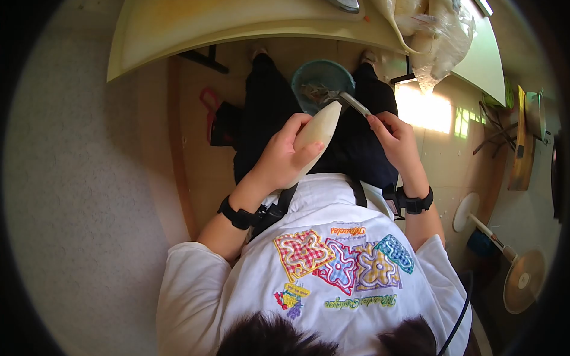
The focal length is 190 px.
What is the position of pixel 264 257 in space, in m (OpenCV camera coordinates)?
(-0.026, 0.101, 0.219)

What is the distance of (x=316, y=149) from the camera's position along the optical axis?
25.0 centimetres

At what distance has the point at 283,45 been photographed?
0.734 meters

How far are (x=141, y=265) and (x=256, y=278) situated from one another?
84.6 centimetres

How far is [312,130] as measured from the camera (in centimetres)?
25.7

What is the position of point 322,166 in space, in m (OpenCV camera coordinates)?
(0.084, -0.025, 0.406)

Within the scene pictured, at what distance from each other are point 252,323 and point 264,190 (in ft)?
0.622

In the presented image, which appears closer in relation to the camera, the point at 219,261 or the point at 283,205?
the point at 219,261

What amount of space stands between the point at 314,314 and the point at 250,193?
196 millimetres

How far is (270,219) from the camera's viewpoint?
32.7 centimetres

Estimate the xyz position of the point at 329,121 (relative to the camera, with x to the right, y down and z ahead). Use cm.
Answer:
(6.4, -8.0, 24.8)

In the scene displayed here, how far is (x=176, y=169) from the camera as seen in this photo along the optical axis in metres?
0.979

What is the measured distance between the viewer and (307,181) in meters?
0.384

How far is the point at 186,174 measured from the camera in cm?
108.6

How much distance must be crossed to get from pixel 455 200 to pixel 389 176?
4.837 ft

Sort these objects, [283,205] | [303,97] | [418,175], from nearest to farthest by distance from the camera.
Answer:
[418,175], [283,205], [303,97]

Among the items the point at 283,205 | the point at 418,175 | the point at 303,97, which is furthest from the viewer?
the point at 303,97

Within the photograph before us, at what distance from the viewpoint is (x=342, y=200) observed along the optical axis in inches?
12.69

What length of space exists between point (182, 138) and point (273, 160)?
996 mm

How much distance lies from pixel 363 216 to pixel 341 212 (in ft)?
0.144

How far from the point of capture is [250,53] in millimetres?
784

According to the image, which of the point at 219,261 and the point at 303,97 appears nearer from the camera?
the point at 219,261
